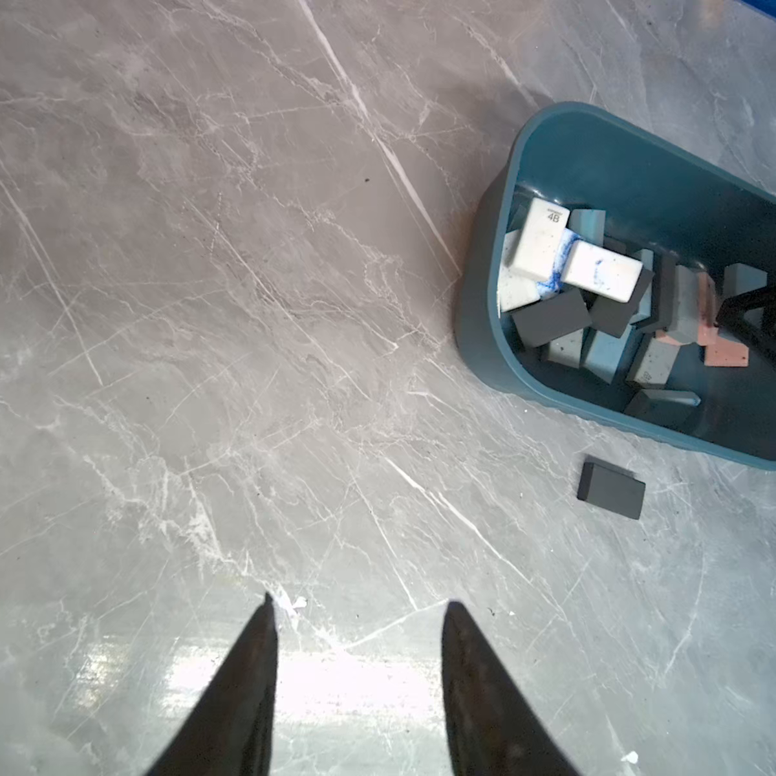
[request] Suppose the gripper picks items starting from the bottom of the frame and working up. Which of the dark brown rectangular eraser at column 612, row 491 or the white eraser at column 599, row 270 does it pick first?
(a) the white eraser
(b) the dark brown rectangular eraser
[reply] b
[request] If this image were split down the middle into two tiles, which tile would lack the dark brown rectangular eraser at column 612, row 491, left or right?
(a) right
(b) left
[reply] b
